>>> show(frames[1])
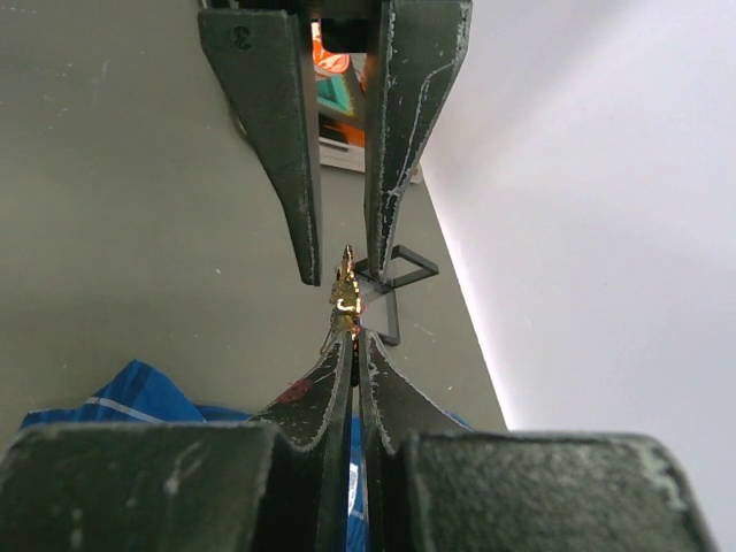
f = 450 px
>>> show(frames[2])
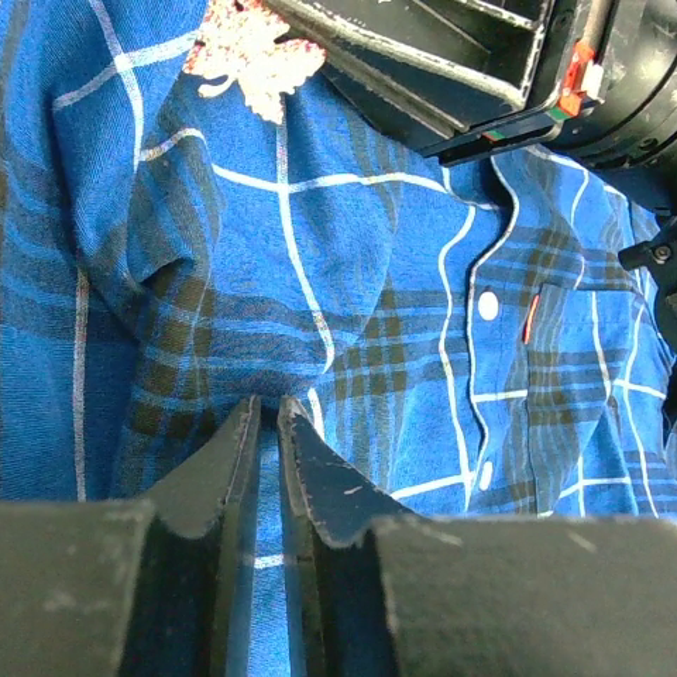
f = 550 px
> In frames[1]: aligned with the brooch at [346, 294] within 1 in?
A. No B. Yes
B
